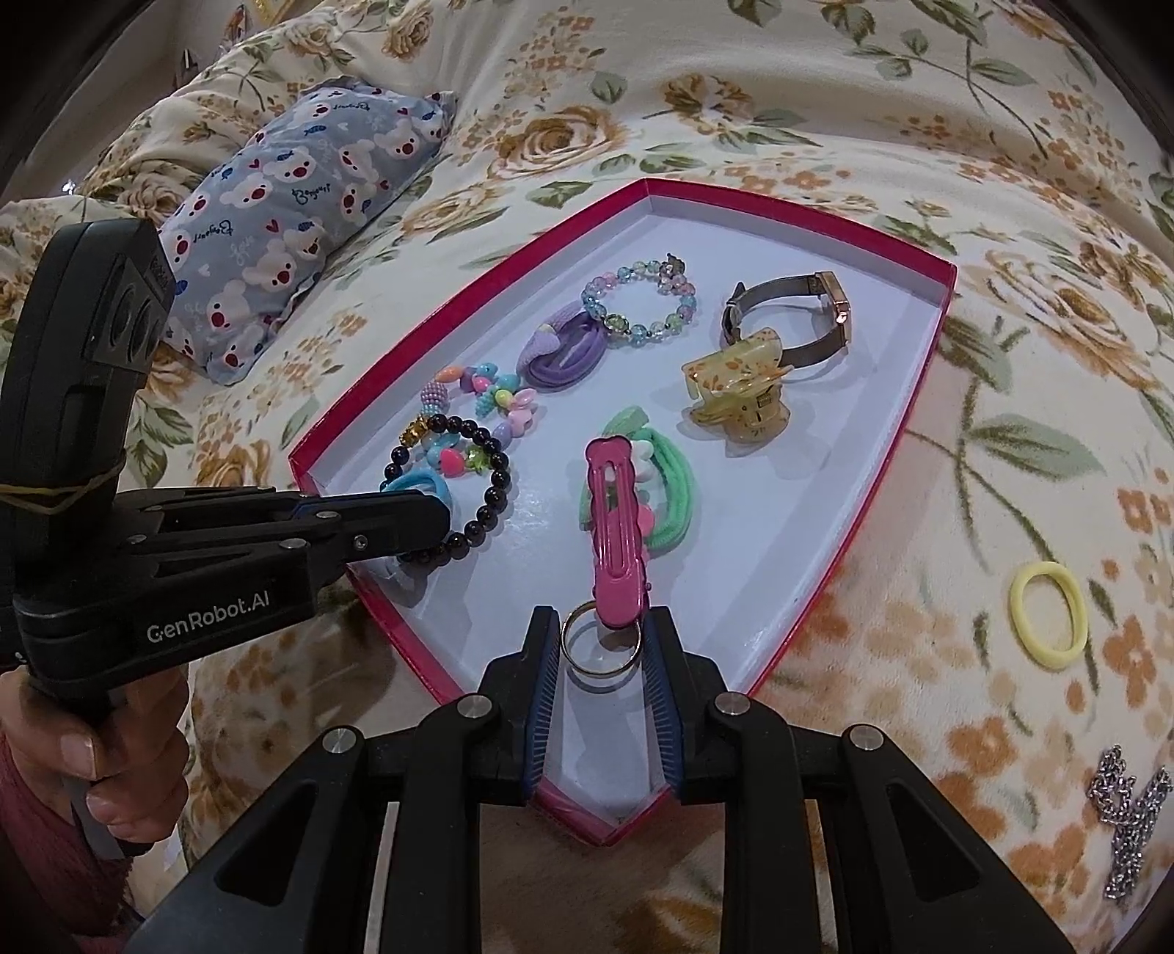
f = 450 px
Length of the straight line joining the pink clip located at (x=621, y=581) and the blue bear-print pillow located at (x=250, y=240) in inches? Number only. 23.6
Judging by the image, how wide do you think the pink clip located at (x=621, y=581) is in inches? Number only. 0.6
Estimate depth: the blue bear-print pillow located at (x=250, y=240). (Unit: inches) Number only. 14.2
